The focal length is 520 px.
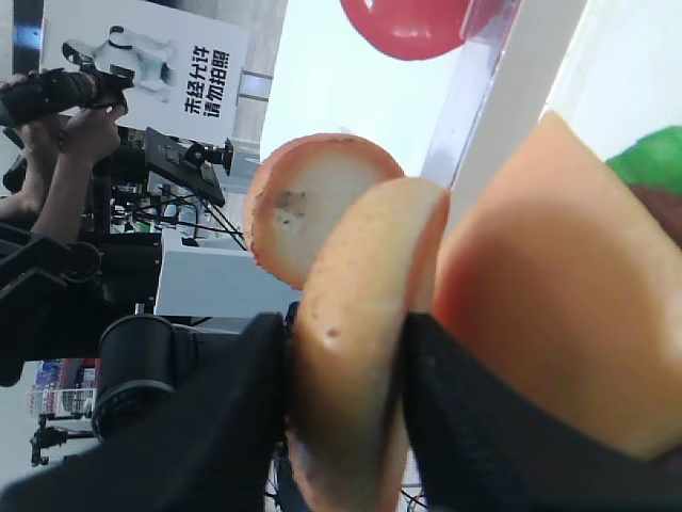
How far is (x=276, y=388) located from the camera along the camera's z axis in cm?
10.3

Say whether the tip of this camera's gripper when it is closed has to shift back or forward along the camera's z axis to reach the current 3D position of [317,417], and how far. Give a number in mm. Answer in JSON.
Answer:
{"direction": "back", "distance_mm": 19}

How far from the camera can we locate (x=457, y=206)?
0.805 ft

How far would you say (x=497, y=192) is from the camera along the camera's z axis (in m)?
0.167

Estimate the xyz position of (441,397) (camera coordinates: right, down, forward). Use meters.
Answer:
(0.015, 0.025, 0.083)

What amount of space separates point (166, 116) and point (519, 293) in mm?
3148

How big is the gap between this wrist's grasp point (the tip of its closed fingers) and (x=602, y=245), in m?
0.070

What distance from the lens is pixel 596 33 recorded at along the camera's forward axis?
20.4 centimetres

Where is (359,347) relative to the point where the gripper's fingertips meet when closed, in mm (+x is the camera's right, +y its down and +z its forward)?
(3, -5, -24)

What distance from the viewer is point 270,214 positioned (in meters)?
0.282

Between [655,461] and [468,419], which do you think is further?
[655,461]

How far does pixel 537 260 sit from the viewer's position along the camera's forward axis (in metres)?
0.148

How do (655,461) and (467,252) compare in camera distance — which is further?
(467,252)

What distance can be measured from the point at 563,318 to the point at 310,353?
7.4 cm

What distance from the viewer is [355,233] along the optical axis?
112 mm

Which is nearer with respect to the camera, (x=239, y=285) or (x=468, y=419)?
(x=468, y=419)

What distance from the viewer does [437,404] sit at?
0.277 feet

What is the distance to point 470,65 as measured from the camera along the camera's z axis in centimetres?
23.7

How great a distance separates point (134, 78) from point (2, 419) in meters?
2.649

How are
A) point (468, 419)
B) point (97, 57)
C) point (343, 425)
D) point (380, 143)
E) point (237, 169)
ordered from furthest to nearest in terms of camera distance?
point (97, 57) > point (237, 169) > point (380, 143) > point (343, 425) > point (468, 419)

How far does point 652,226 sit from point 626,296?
0.017 meters

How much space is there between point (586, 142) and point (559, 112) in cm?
2.1

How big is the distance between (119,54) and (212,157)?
192.3 cm

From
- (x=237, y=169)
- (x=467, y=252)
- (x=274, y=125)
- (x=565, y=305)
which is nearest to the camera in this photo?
(x=565, y=305)

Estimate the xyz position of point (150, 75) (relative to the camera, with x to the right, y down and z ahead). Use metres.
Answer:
(-1.067, -0.905, 2.892)

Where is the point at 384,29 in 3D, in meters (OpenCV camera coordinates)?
(0.019, -0.097, 0.242)

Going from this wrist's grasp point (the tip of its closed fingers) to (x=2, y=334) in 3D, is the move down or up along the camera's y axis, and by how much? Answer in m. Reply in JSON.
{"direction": "down", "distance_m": 0.035}
